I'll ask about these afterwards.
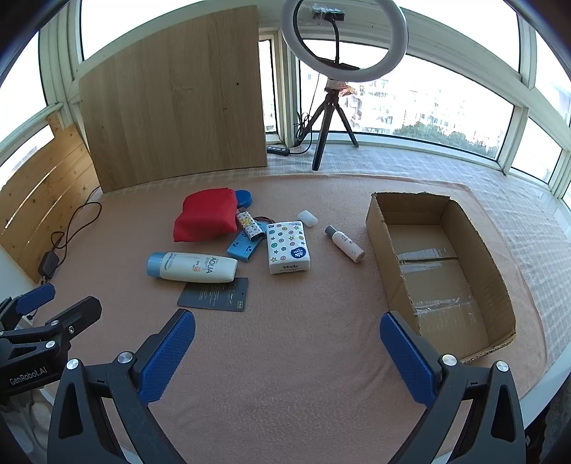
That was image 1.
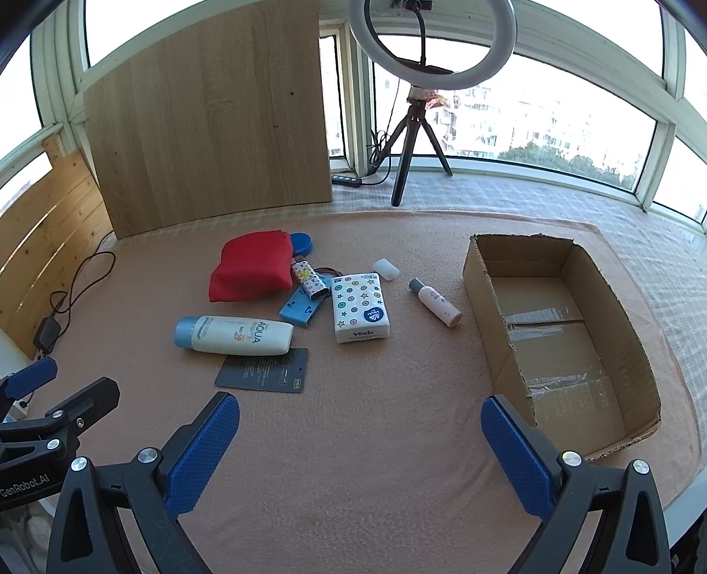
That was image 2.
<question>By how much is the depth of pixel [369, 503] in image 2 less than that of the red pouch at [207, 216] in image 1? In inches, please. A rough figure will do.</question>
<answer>5 inches</answer>
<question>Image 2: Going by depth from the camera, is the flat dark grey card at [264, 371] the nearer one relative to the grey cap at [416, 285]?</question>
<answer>Yes</answer>
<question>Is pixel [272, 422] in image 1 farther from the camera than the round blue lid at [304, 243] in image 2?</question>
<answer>No</answer>
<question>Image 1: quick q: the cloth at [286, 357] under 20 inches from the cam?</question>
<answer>Yes</answer>
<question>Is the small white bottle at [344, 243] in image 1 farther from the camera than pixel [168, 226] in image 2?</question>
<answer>No</answer>
